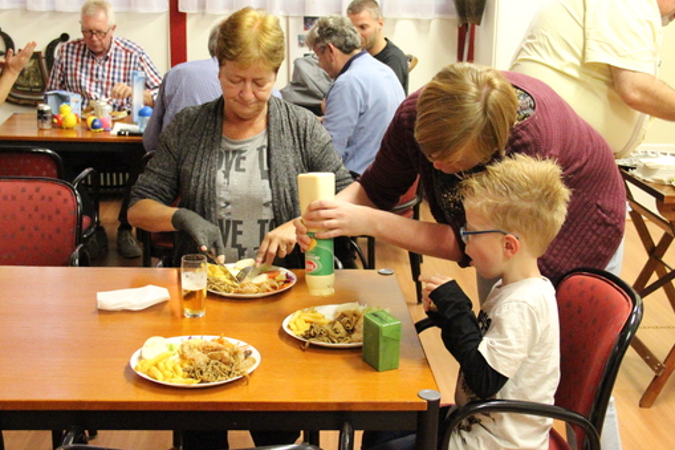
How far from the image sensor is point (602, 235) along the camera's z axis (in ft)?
6.28

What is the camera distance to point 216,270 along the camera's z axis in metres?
1.98

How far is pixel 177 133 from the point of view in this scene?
7.39ft

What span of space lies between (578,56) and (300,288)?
1428 mm

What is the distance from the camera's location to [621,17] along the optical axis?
2.64 metres

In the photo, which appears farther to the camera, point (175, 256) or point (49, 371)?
point (175, 256)

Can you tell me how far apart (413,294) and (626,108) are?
5.69 ft

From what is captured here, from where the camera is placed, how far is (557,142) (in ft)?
5.75

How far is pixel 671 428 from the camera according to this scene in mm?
2853

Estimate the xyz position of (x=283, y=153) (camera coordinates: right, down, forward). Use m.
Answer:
(-0.16, -0.21, 2.24)

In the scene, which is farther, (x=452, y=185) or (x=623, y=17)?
(x=623, y=17)

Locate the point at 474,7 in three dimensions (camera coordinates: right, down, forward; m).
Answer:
(1.03, -1.64, 5.72)

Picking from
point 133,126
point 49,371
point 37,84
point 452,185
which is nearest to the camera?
point 49,371

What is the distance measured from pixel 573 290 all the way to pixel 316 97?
11.2ft

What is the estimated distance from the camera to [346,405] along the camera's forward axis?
4.56 feet

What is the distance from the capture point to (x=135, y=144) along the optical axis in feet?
13.5

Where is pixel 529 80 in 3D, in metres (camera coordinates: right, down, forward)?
(0.46, -0.35, 1.83)

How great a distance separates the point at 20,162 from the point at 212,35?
1.02 metres

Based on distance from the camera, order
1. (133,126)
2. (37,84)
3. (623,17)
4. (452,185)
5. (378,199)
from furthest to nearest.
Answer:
(37,84) > (133,126) > (623,17) > (378,199) > (452,185)

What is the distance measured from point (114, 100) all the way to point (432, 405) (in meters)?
3.97

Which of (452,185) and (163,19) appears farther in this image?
(163,19)

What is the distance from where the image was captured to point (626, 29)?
8.66 ft

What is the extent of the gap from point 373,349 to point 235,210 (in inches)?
34.3
